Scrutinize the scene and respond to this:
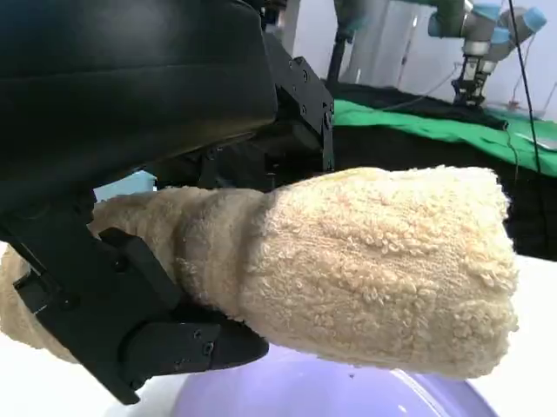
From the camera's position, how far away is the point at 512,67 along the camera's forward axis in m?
1.399

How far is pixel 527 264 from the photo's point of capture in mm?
440

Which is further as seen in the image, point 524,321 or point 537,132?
point 537,132

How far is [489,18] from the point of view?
948mm

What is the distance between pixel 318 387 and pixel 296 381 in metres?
0.015

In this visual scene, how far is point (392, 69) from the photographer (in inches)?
64.74

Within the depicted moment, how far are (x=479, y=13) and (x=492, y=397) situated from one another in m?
1.065

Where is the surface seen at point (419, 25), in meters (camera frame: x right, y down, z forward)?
(0.623, -0.844, 1.545)

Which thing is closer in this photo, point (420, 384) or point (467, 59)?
point (420, 384)

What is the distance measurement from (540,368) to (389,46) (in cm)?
163.9

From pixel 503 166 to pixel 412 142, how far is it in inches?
7.22

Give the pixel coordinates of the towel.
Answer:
(374, 269)

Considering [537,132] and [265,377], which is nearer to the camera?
[265,377]

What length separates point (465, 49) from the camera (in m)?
1.000

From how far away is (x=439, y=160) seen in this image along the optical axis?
71.9 centimetres

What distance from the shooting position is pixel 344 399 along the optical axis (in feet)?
0.745

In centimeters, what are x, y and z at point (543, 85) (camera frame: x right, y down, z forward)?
(112.7, -54.1, 146.5)

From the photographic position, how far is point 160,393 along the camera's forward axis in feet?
0.719
